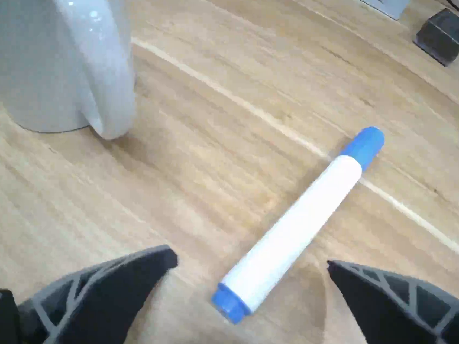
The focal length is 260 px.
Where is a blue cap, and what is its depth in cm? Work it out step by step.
Location: (369, 141)
Endpoints: (354, 138), (376, 154)
Size in the image = √((376 - 354)² + (154 - 138)²) = 27 px
Actual size ≈ 1.6 cm
Depth = focal length · actual size / size in the image = 260 · 1.6 / 27 = 15.4 cm
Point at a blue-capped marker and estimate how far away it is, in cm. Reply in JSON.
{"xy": [246, 285], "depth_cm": 9.8}
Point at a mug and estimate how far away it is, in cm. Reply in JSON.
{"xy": [39, 2], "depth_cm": 7.1}
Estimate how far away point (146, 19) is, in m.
0.19
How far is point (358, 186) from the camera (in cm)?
15.2
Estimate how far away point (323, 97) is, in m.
0.18
